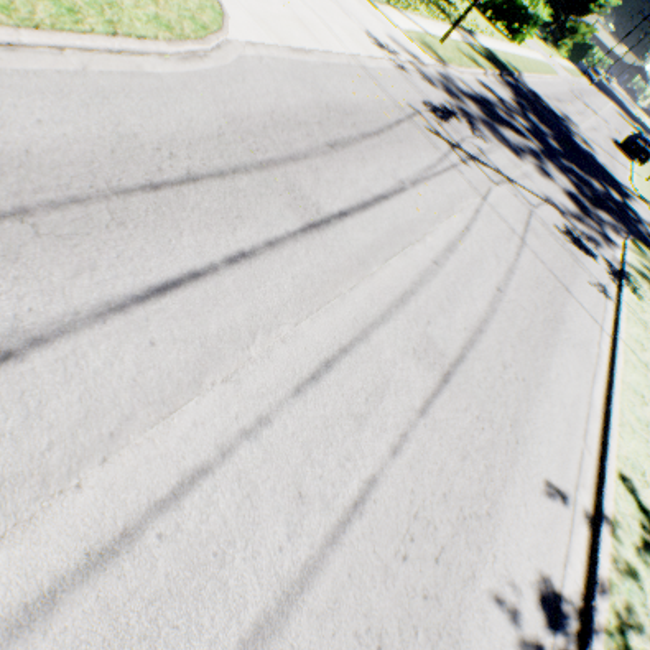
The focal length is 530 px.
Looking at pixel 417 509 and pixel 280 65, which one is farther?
pixel 280 65

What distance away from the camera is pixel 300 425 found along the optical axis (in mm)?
5022

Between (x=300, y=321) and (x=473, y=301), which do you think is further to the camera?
(x=473, y=301)

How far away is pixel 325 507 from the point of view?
4681mm

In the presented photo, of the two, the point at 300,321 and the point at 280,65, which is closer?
the point at 300,321

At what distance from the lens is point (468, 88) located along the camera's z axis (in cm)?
1960

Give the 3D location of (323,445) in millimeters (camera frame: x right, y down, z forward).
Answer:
(-40, 1124, 5073)

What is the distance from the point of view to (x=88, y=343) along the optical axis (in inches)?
159

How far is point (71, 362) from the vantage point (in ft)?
12.7

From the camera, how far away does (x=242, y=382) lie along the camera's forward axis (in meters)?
4.85

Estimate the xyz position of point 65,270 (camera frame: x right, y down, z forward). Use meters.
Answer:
(-2.22, -0.47, 4.26)

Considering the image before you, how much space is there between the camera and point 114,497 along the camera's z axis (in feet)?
11.6

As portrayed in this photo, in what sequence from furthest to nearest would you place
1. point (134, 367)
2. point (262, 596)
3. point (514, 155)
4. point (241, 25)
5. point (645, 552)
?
point (514, 155)
point (241, 25)
point (645, 552)
point (134, 367)
point (262, 596)

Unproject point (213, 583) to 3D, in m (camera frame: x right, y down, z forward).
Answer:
(-0.79, 1.78, 3.69)

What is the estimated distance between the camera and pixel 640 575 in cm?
722

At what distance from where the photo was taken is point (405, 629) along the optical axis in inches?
179

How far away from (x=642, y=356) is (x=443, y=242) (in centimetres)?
637

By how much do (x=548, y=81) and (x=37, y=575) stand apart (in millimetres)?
45517

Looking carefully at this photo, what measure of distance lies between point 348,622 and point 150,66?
22.9 ft

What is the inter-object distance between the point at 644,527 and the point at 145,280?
25.1ft

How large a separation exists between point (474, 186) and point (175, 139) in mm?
8590

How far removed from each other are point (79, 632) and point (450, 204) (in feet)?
32.7

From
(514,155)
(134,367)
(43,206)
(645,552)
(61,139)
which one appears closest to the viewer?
(134,367)
